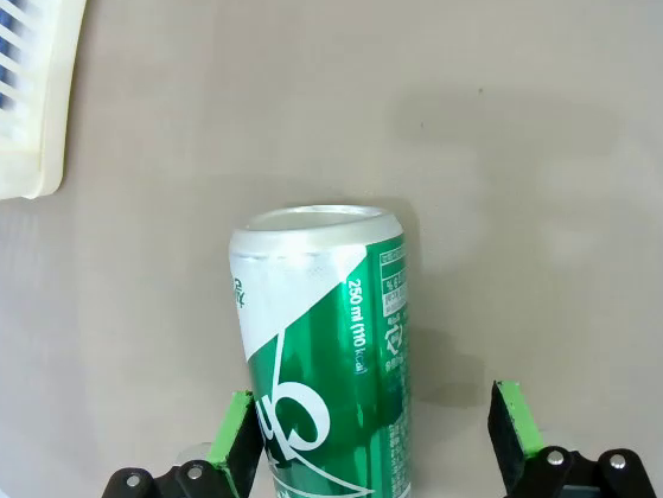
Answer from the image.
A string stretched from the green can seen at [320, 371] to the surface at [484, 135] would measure 8 cm.
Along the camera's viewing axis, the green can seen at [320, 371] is 11 cm out.
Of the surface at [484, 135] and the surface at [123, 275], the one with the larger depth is the surface at [123, 275].
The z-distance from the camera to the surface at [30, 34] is 13 cm.
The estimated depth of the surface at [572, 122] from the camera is 11 cm.
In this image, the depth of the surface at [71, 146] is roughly 17 cm.
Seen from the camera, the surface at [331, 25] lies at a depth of 13 cm.
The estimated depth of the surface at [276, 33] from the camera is 13 cm.
